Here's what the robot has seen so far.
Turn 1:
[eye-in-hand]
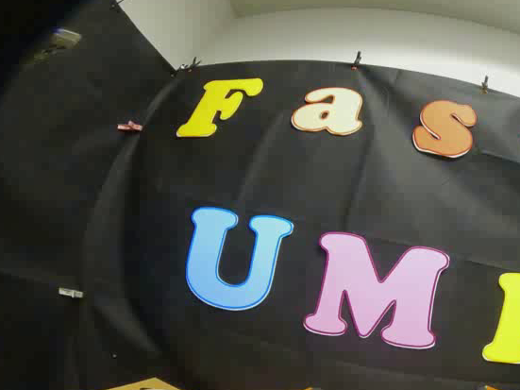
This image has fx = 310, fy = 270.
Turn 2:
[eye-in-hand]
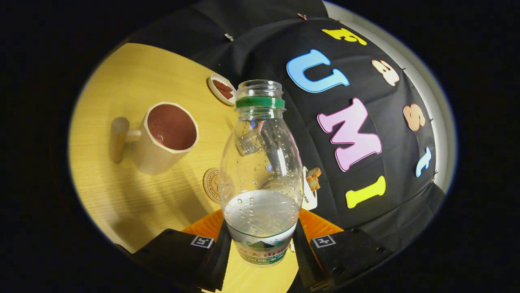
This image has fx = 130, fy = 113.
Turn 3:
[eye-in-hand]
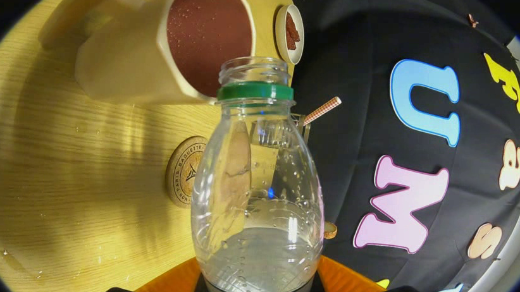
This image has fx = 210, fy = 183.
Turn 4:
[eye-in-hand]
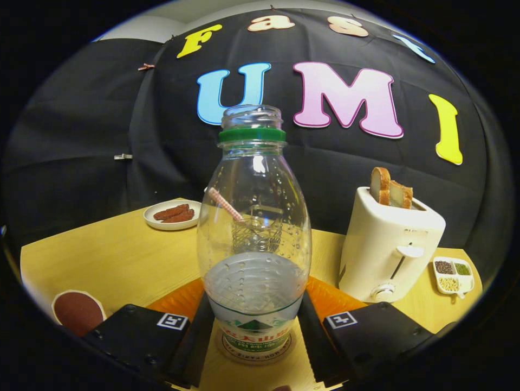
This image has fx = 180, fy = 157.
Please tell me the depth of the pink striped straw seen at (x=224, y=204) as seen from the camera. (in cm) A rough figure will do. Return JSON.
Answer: {"result_cm": 8}
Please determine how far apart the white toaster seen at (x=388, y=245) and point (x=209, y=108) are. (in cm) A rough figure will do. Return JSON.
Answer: {"result_cm": 74}
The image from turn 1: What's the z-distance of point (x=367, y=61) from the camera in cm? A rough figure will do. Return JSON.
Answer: {"result_cm": 117}
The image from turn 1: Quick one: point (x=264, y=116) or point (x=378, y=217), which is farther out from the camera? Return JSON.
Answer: {"result": "point (x=264, y=116)"}
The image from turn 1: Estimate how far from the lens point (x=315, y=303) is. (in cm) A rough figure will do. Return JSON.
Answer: {"result_cm": 74}
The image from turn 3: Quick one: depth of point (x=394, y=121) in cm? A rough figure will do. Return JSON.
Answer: {"result_cm": 56}
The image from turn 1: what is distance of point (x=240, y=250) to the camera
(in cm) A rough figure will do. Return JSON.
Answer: {"result_cm": 89}
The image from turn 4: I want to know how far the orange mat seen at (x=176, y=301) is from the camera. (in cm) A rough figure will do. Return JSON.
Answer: {"result_cm": 8}
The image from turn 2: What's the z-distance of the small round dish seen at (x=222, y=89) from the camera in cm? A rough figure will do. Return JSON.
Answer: {"result_cm": 59}
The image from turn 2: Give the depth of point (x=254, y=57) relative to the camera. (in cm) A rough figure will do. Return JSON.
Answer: {"result_cm": 68}
